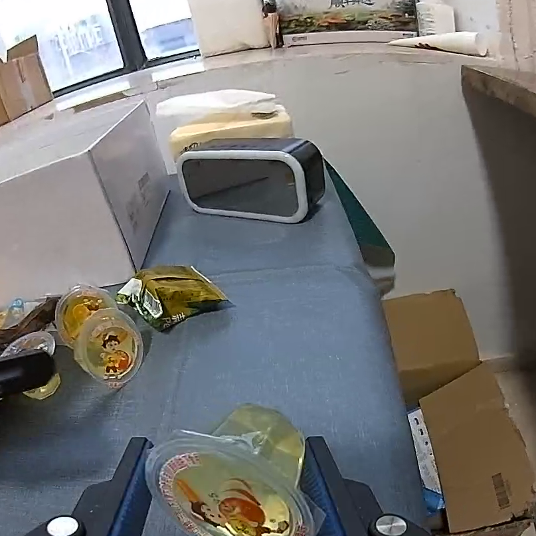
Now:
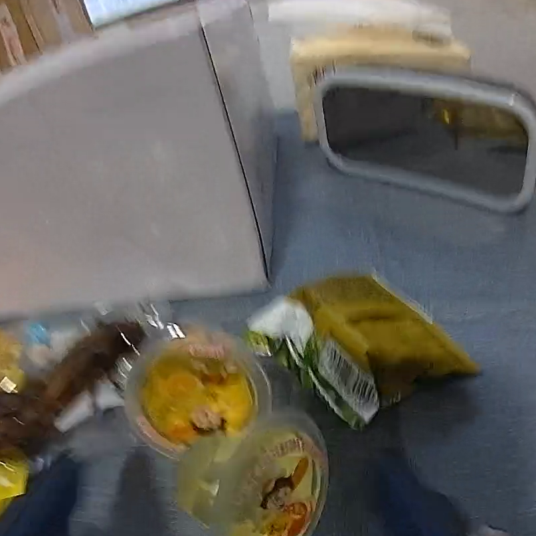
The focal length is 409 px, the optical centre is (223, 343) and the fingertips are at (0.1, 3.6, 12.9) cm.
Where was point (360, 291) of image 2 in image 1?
[172, 270]
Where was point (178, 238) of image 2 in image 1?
[87, 251]
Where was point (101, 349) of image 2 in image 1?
[48, 308]
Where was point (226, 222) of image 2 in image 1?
[110, 242]
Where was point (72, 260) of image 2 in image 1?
[33, 266]
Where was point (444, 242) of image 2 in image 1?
[245, 245]
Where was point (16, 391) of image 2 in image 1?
[2, 329]
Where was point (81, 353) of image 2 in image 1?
[37, 310]
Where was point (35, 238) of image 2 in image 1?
[14, 254]
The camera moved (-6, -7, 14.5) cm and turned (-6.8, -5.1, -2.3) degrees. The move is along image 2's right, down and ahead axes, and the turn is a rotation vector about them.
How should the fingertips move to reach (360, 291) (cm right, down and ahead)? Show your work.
Match in image 1: (172, 270)
Lens distortion: small
Corrected for the turn = (172, 270) rotated by (6.8, 5.1, 2.3) degrees = (212, 218)
Disparity in x = 212 - 360 = -148 px
Pixels from centre = 212 - 223 = -11 px
Depth = (focal length * move right - pixels from centre * move ahead) / disparity = (409 * (-6) - (-11) * 14.5) / (-148) = (-2454 - (-159.5)) / (-148) = -2294.5 / (-148) = 15.5 cm
Right of the camera: about 5.5 cm
Down from the camera: about -2.1 cm
Offset = (right, down, depth) - fingertips = (5.5, -2.1, 15.5) - (0.1, 3.6, 12.9) = (5.4, -5.7, 2.6) cm
Is that point where the fingertips would close? no
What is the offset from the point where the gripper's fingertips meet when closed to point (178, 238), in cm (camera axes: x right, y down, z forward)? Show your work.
Match in image 1: (87, 251)
Lens distortion: too large to triangulate
Depth: about 16.6 cm
Right of the camera = (x - centre x) * depth / focal length = (178 - 223) * 16.6 / 409 = -1.8 cm
Down from the camera = (y - centre y) * depth / focal length = (238 - 343) * 16.6 / 409 = -4.3 cm
Offset = (right, down, depth) - fingertips = (-1.8, -4.3, 16.6) - (0.1, 3.6, 12.9) = (-1.9, -7.9, 3.7) cm
Is that point where the fingertips would close? no
